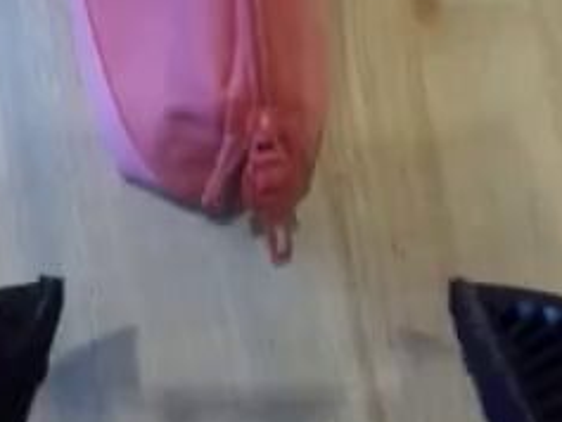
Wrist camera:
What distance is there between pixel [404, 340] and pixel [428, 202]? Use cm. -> About 5.2 centimeters.
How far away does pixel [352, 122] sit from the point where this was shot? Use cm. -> About 33.0 centimeters.
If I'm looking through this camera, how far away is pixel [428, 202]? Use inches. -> About 12.9 inches.
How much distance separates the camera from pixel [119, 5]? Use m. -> About 0.274 meters.
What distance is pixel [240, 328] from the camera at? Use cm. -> About 31.9 centimeters.
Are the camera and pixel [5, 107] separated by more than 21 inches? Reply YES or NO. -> NO.
